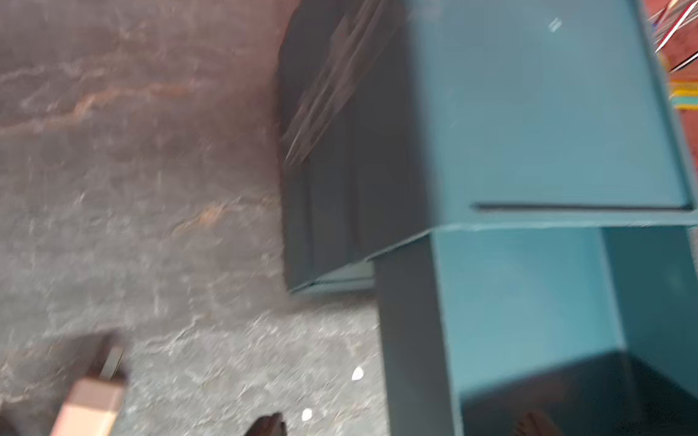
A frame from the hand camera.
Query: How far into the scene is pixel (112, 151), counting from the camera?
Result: 32.7 cm
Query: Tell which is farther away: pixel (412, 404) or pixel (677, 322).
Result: pixel (677, 322)
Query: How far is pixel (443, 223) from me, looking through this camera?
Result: 14.6 cm
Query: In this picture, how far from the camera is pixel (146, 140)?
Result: 33.7 cm
